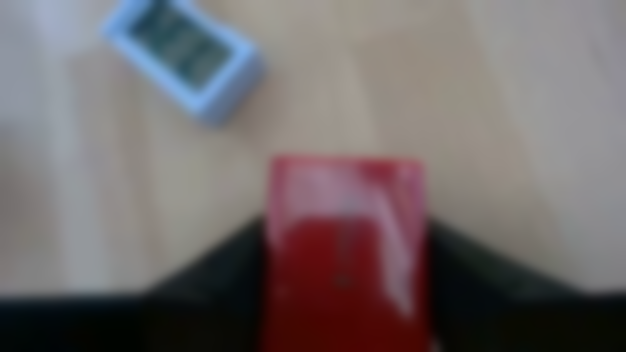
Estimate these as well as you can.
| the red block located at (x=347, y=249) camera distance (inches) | 3.3 |
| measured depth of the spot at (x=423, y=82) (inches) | 4.8 |
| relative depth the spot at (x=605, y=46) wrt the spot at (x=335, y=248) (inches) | 1.3 |
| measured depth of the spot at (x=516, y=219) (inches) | 4.3 |
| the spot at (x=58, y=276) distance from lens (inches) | 5.2 |
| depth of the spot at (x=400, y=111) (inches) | 4.8 |
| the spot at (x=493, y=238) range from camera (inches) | 4.3 |
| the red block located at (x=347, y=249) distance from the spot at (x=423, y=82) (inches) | 3.0 |
